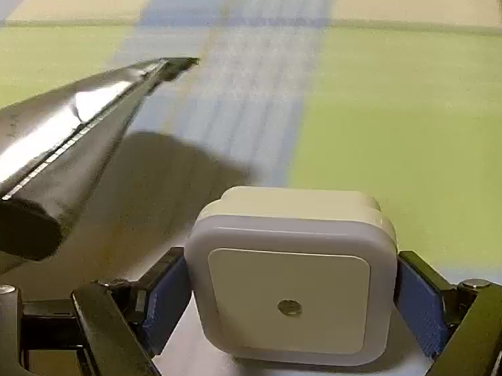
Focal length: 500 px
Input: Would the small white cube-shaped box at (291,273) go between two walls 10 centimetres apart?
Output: yes
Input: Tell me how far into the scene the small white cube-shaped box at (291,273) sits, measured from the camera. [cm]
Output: 11.9 centimetres
